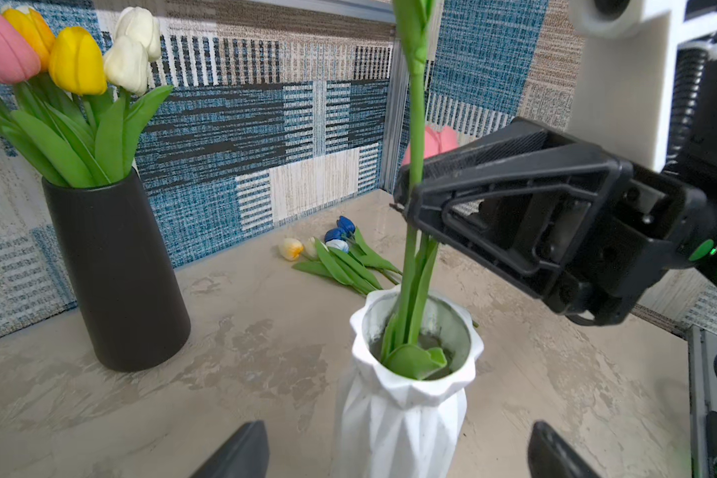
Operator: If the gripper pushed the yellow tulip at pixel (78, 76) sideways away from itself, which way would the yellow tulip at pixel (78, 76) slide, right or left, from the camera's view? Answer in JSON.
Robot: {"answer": "left"}
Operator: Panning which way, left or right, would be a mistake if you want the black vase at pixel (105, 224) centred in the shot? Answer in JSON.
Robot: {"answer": "right"}
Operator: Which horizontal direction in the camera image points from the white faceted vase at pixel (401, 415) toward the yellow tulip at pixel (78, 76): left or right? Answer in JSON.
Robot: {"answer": "left"}
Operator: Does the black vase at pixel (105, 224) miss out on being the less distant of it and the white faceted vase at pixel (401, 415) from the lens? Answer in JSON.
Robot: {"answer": "yes"}
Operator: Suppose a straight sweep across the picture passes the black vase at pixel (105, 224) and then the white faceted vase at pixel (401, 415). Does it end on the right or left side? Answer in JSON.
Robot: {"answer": "right"}
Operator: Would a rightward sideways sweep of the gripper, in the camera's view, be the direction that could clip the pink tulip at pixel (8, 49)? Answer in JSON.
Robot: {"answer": "no"}
